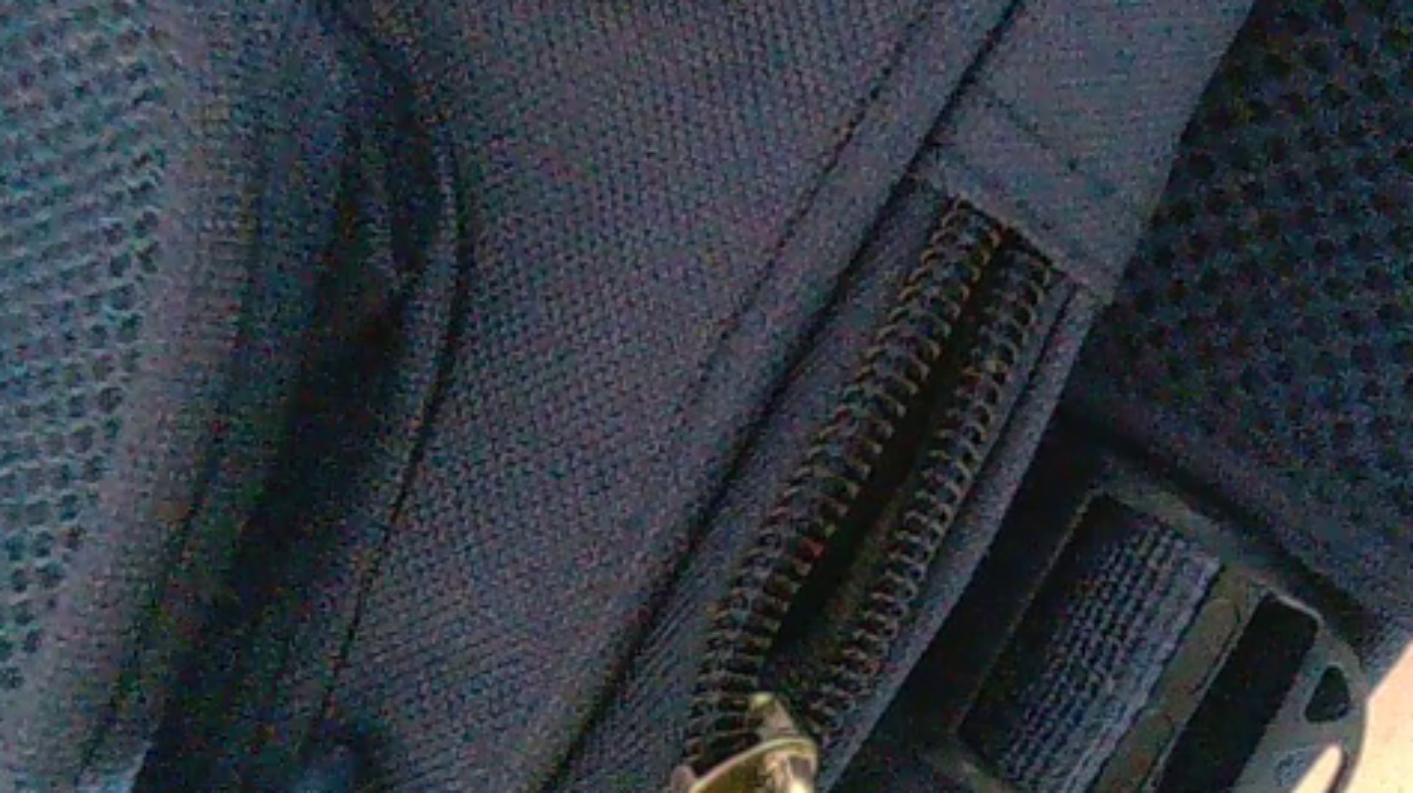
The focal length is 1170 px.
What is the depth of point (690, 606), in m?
0.089
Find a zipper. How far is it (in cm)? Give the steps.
Location: (821, 597)
Edge pixels: (752, 749), (995, 224)
Apparent span = √((995 - 752)² + (749 - 224)²) = 579 px
Real span ≈ 4.3 cm
Depth = focal length × real span / apparent span = 1170 × 4.3 / 579 = 8.7 cm
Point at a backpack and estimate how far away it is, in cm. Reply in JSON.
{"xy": [1015, 263], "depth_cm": 8.9}
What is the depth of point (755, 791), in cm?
8.4
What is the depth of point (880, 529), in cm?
9.0
